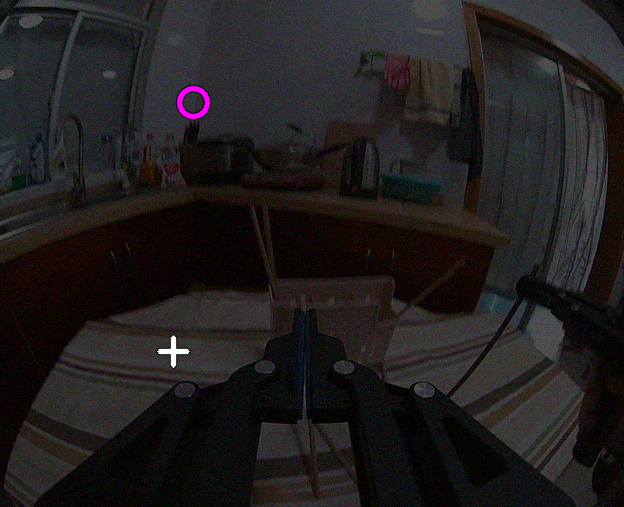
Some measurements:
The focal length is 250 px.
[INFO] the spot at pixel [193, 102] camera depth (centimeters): 137.7
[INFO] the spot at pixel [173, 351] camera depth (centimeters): 36.7
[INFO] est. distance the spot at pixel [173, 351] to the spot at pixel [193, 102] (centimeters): 167.3
